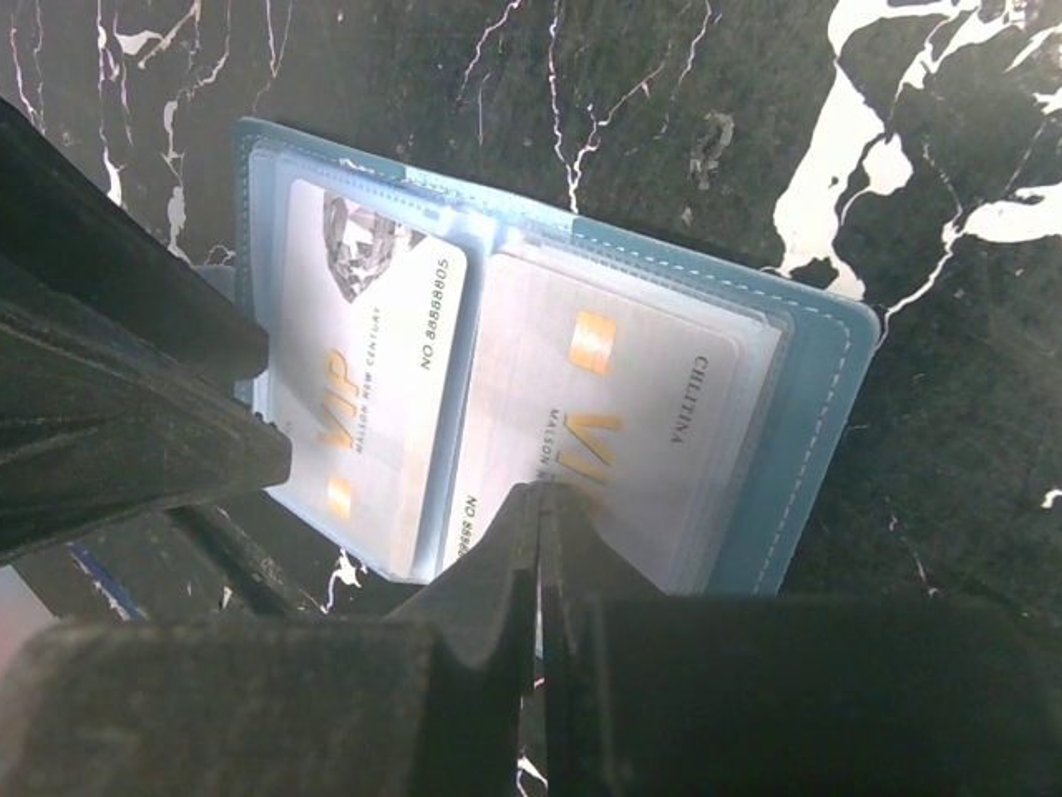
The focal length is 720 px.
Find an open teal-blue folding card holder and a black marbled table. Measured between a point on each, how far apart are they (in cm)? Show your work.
Open teal-blue folding card holder: at (822, 417), depth ≈ 12.6 cm
Black marbled table: at (1008, 548), depth ≈ 11.7 cm
Difference in the image plane ≈ 3.5 cm
Depth difference = 12.6 - 11.7 = 0.9 cm
Distance = √(difference in the image plane² + depth difference²) = √(3.5² + 0.9²) = 3.6 cm
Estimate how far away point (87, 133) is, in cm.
22.6
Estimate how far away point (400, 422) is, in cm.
16.8
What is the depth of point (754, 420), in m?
0.128
